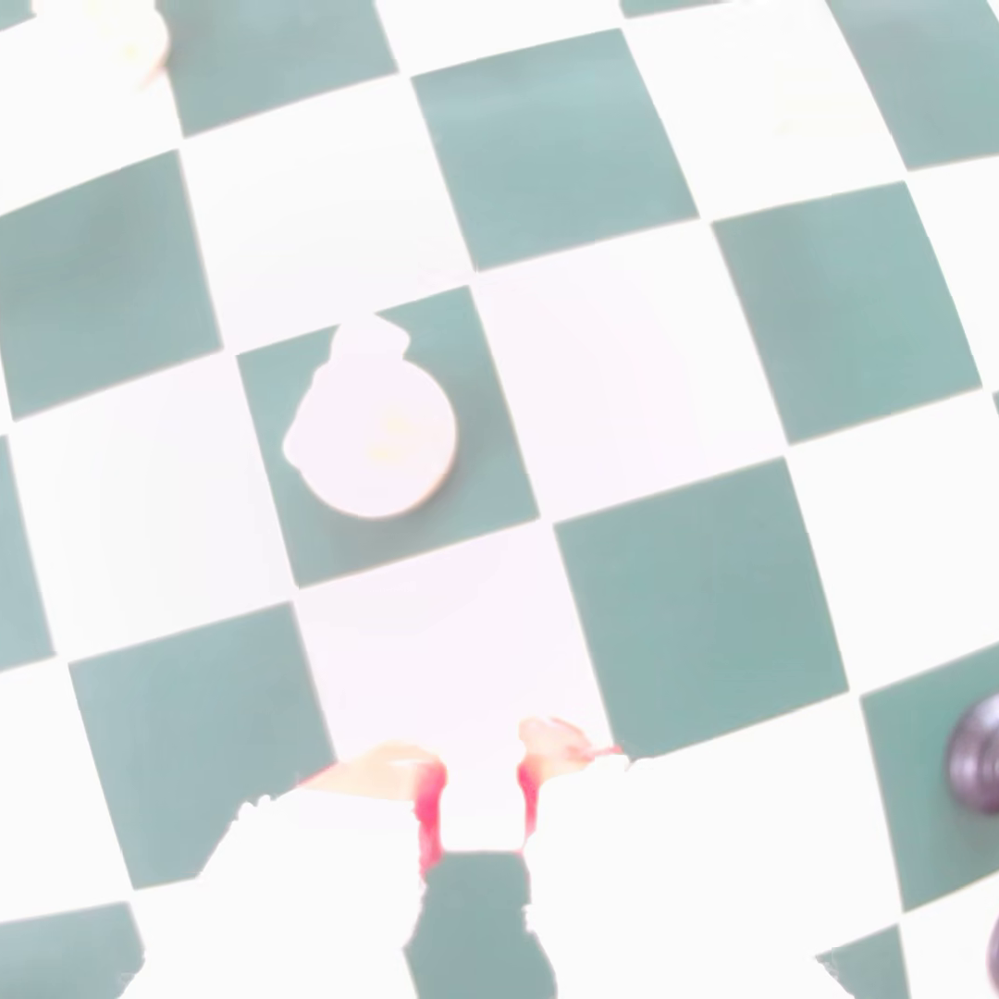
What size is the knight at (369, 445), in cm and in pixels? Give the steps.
True size ~ 2.3 cm
Edges: (338, 509), (412, 361)
Size in pixels = sqrt((412 - 338)**2 + (509 - 361)**2) = 165 px
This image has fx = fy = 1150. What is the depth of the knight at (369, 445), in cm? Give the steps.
Distance = focal length * true size / size in pixels = 1150 * 2.3 / 165 = 16.0 cm
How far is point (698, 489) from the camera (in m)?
0.160
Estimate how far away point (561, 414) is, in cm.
16.3
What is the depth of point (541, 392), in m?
0.163
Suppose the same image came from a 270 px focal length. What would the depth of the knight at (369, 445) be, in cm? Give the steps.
Distance = focal length * true size / size in pixels = 270 * 2.3 / 165 = 3.8 cm
